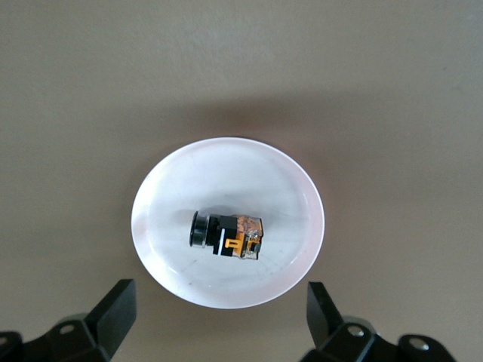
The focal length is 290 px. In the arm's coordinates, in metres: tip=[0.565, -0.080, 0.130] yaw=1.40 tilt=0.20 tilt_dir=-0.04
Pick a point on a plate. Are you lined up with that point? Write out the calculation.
Plate: pixel (226, 170)
Where the gripper would land: (227, 202)
Error right in the image: about 0.000 m
Error up in the image: about 0.034 m
Image right, in the arm's axes = (cos(yaw), sin(yaw)) = (cos(1.40), sin(1.40)) = (0.170, 0.985)
Image up, in the arm's axes = (-sin(yaw), cos(yaw)) = (-0.985, 0.170)
Move = error right * image right + error up * image up = 0.000 * (0.170, 0.985) + 0.034 * (-0.985, 0.170) = (-0.033, 0.006) m
Target = tip + move = (0.565, -0.080) + (-0.033, 0.006) = (0.532, -0.074) m
Length of the move = sqrt((-0.033)^2 + 0.006^2) = 0.034 m
Lined up (within 0.02 m)? 0.034 >= 0.02, so no
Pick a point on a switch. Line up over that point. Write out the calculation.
Switch: pixel (226, 234)
Where the gripper would land: (227, 202)
Error right in the image: about -0.001 m
Error up in the image: about -0.018 m
Image right, in the arm's axes = (cos(yaw), sin(yaw)) = (cos(1.40), sin(1.40)) = (0.170, 0.985)
Image up, in the arm's axes = (-sin(yaw), cos(yaw)) = (-0.985, 0.170)
Move = error right * image right + error up * image up = -0.001 * (0.170, 0.985) + (-0.018) * (-0.985, 0.170) = (0.018, -0.004) m
Target = tip + move = (0.565, -0.080) + (0.018, -0.004) = (0.583, -0.084) m
Length of the move = sqrt(0.018^2 + (-0.004)^2) = 0.018 m
Lined up before moving (within 0.02 m)? 0.018 < 0.02, so yes
